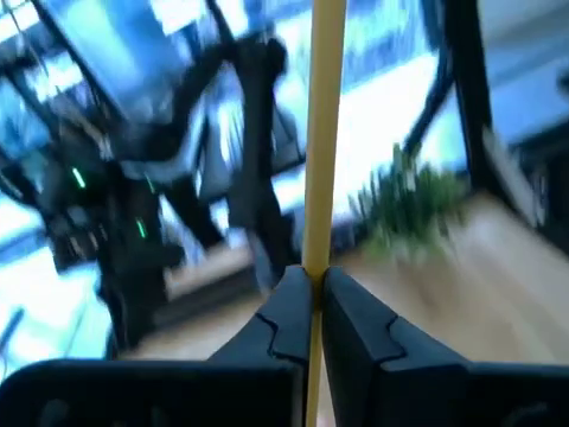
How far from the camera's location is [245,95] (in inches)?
22.86

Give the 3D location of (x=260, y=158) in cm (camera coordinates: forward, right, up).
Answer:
(59.8, -3.8, 8.6)

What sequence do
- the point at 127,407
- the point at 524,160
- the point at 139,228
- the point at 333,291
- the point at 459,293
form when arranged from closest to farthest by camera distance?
the point at 127,407
the point at 333,291
the point at 139,228
the point at 459,293
the point at 524,160

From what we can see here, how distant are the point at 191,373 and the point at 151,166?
0.461 metres

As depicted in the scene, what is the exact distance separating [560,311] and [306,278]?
489mm

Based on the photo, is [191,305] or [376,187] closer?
[376,187]

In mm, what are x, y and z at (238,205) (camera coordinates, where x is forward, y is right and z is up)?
(606, -72, 12)

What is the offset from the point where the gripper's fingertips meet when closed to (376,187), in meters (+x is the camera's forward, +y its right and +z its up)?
(0.449, 0.124, 0.057)

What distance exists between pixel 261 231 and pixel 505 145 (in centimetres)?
39.9

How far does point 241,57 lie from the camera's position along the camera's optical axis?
1.860ft

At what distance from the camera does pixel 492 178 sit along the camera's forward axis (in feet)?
2.013

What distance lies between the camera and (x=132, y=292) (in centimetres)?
40.1

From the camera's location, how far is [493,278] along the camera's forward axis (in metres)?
0.523

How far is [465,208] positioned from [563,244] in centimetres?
15.5

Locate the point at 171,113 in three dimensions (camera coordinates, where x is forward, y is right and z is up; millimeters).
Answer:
(498, -148, 130)

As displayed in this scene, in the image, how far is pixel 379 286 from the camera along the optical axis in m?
0.594

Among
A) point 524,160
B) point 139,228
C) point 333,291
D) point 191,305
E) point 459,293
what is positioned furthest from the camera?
point 191,305

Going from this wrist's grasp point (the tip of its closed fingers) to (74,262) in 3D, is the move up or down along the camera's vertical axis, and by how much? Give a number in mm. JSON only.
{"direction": "down", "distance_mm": 32}

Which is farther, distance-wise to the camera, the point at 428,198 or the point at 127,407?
the point at 428,198

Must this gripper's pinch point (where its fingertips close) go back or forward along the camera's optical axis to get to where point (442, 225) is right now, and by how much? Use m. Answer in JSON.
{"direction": "forward", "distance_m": 0.413}

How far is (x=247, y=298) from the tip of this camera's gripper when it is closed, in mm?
602

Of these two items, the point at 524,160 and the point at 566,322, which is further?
the point at 524,160

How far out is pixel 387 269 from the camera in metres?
0.614

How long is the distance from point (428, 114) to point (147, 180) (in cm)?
40.2

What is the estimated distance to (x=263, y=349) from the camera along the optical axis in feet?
0.200

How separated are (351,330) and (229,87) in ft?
1.808

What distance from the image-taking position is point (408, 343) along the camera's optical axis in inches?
2.52
